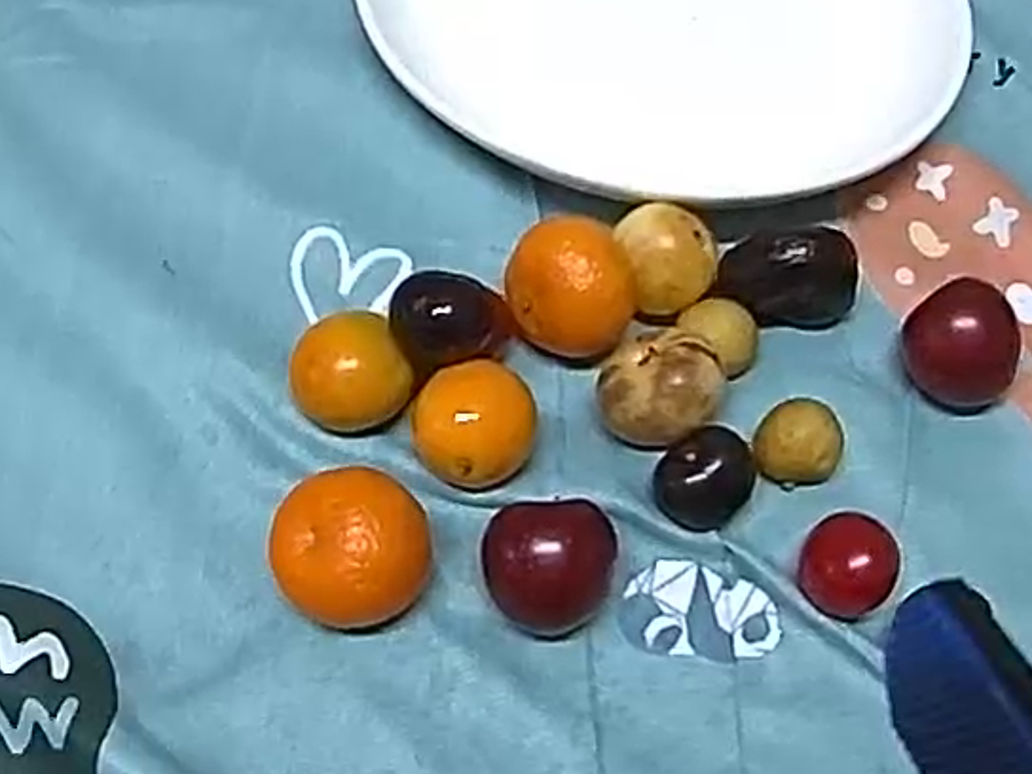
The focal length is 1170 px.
Is pulling the small red fruit at <552, 554> to the right in the photo a way to move it away from the largest orange at <351, 537>?
yes
Before grasping, the arm should get the largest orange at <351, 537> into the image centre. Should the camera yaw left or right?
left
Counting pixel columns from the left edge, does the white plate at <689, 6> come before the middle column?
no
Suppose the image is mirrored so that its left and right trade places. Is the white plate at <689, 6> then on the right or left side?
left
